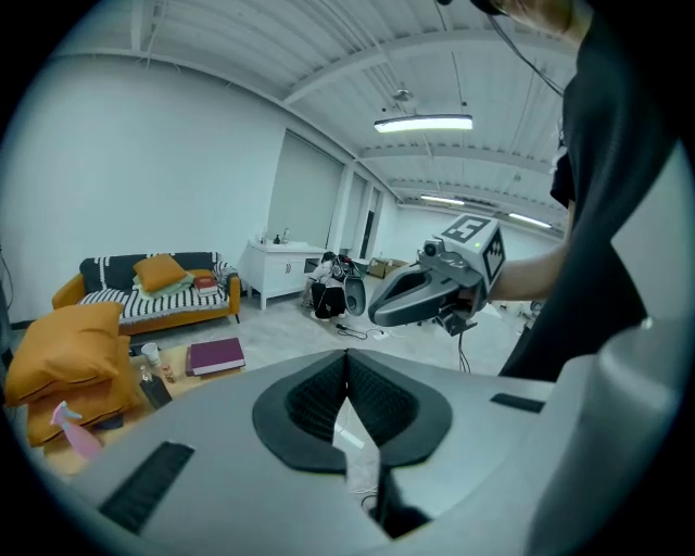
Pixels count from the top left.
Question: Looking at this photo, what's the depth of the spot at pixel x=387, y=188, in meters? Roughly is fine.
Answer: 4.4 metres

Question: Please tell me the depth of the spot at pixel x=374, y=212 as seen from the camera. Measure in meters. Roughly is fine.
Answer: 4.6 metres

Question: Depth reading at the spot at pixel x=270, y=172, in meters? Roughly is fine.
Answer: 1.9 metres

